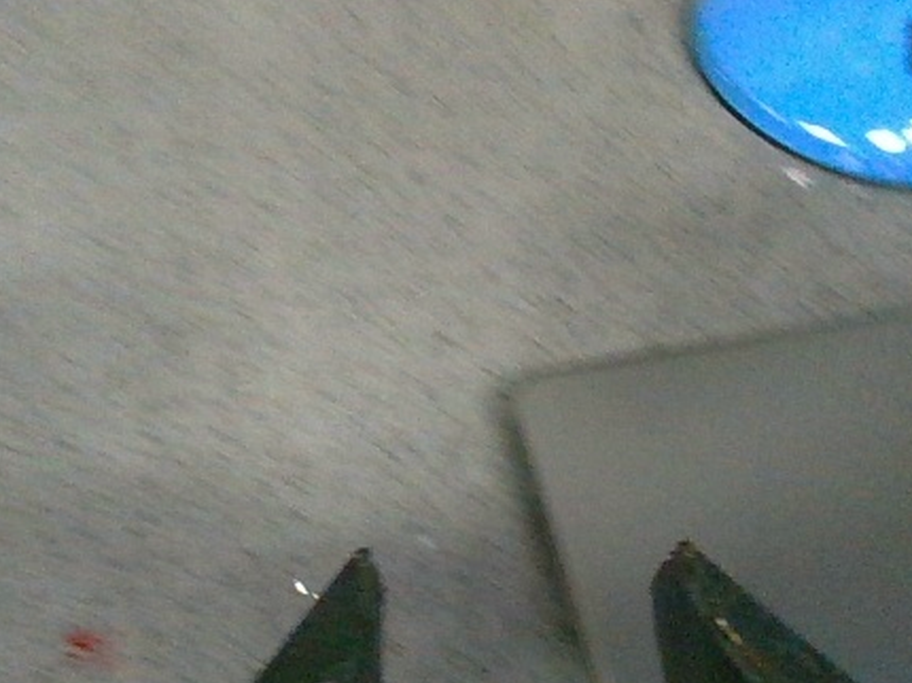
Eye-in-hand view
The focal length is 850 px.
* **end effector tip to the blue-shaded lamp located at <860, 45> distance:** 12.6in
